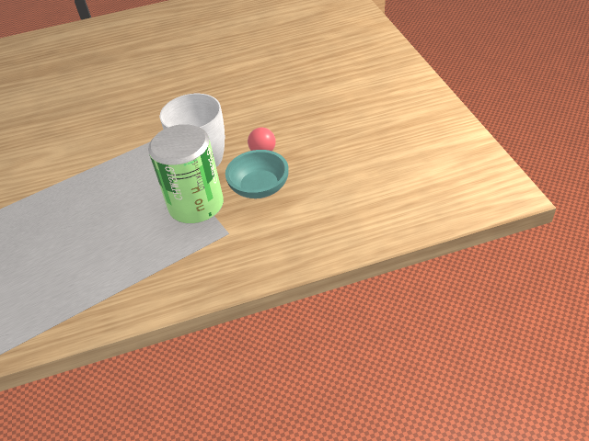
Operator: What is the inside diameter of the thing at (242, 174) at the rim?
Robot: 75 mm
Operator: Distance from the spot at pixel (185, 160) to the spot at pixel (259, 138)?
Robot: 160 mm
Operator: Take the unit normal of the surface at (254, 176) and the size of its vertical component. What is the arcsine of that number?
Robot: 89°
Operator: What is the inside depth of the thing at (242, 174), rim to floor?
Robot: 23 mm
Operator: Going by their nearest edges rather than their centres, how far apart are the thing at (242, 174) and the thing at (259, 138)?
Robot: 7 mm
